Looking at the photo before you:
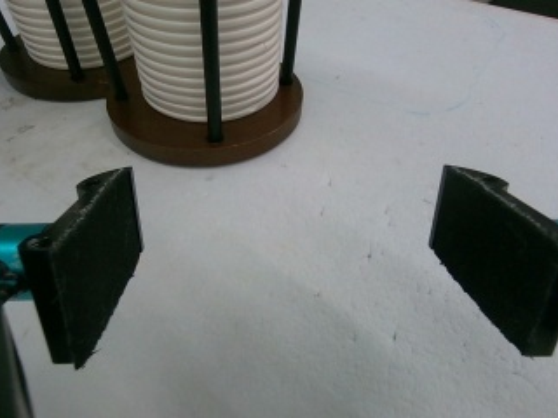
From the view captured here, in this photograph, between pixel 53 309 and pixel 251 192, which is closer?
pixel 53 309

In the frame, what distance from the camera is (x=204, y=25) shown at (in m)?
0.140

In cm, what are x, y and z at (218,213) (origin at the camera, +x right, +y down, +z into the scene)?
(-2.6, 0.2, 16.2)

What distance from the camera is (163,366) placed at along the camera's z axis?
118mm

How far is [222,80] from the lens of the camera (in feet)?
0.569

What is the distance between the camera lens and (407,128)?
212 millimetres

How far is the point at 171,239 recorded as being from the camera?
0.496ft

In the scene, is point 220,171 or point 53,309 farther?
point 220,171

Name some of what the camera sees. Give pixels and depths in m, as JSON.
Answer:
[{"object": "holder", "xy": [192, 131], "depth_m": 0.181}]

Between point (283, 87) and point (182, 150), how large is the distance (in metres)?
0.074

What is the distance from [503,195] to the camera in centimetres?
8.4

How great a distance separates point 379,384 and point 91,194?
0.326 ft

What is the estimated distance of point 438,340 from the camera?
12.9 cm

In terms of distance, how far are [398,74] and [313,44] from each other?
6.7cm

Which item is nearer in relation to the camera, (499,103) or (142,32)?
(142,32)

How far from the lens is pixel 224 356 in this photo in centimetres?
12.1

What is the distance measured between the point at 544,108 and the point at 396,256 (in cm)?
15.8

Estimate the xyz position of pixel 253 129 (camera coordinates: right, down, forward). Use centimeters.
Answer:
(-1.3, -3.9, 18.6)
